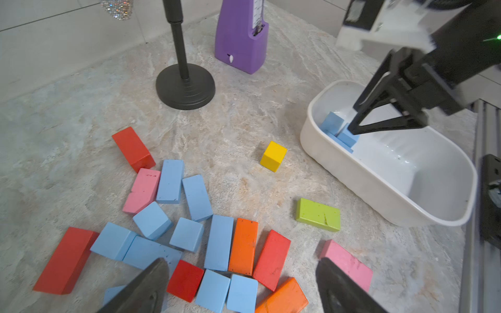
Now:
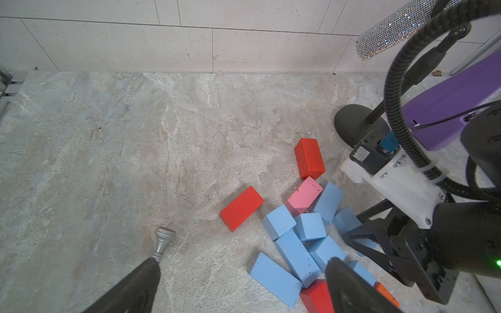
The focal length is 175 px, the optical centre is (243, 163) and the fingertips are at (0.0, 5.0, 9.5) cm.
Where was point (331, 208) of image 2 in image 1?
[174, 185]
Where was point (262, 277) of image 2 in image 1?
out of view
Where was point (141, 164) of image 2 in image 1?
out of view
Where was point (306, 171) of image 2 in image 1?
[131, 166]
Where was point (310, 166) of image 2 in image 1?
[132, 159]
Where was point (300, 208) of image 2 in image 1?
[140, 208]
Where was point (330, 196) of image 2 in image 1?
[170, 173]
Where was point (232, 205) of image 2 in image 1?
[52, 265]
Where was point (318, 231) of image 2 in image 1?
[158, 220]
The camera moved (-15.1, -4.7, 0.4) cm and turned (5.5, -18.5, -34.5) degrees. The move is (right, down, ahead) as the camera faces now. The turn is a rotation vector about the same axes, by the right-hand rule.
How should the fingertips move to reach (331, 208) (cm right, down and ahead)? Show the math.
Match in image 1: (174, 185)
Lens distortion: small
Corrected for the turn = (174, 185) rotated by (-5.5, 18.5, 34.5) degrees = (225, 175)
Disparity in x = 225 − 331 = -106 px
Pixels from centre = 225 − 243 = -18 px
Depth = (focal length × move right − pixels from centre × move ahead) / disparity = (175 × (-15.1) − (-18) × 0.4) / (-106) = (-2642.5 − (-7.2)) / (-106) = -2635.3 / (-106) = 24.9 cm
Right of the camera ≈ 12.4 cm
Down from the camera ≈ 5.9 cm
Offset = (right, down, depth) − fingertips = (12.4, 5.9, 24.9) − (0.0, 5.0, 9.5) = (12.4, 0.9, 15.4) cm
Between the fingers? no
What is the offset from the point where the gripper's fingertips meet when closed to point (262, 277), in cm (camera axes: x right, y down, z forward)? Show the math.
Match in image 1: out of view, so can't triangulate
Estimated depth ≈ 20.2 cm
Right of the camera ≈ 2.3 cm
Down from the camera ≈ 12.3 cm
Offset = (right, down, depth) − fingertips = (2.3, 12.3, 20.2) − (0.0, 5.0, 9.5) = (2.3, 7.3, 10.7) cm
Between the fingers? no
